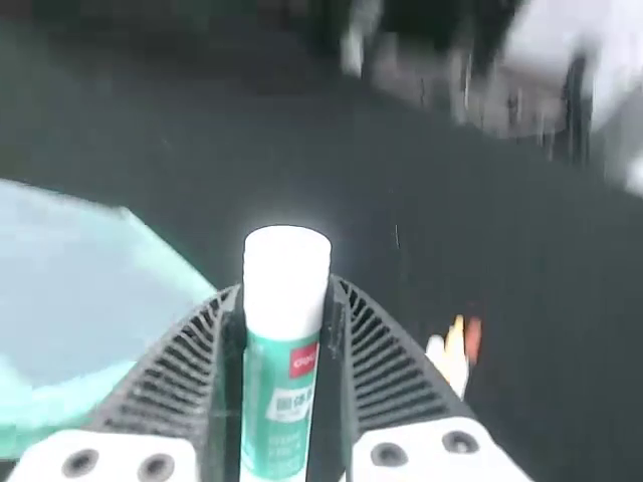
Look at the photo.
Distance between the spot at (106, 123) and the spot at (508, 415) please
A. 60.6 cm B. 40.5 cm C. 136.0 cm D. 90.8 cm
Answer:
B.
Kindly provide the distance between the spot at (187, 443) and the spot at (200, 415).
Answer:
0.8 cm
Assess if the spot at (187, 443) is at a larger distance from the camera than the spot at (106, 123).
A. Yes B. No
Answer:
B.
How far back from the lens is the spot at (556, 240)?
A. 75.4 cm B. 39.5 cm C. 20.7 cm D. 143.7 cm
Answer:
B.
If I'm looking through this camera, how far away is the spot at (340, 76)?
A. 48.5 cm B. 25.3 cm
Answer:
A.
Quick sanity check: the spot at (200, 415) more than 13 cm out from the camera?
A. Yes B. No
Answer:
B.
